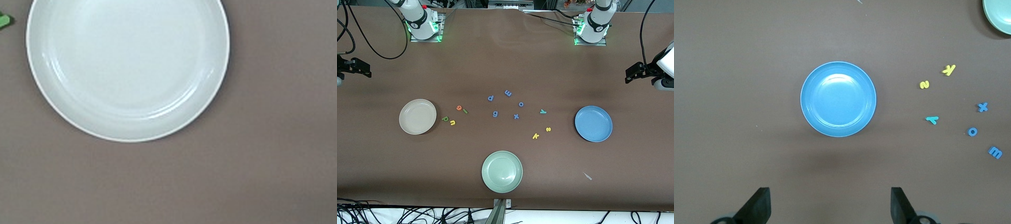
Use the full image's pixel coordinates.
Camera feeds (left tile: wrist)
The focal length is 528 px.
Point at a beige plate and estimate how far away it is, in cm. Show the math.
Position in the image: (128, 39)
Edge pixels: (26, 42), (230, 42)
Apparent size = 230 − 26 = 204 px
True size ≈ 20.1 cm
Depth = focal length × true size / apparent size = 528 × 20.1 / 204 = 52.0 cm
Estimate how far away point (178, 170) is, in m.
0.57
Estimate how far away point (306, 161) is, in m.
0.57
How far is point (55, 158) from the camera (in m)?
0.57
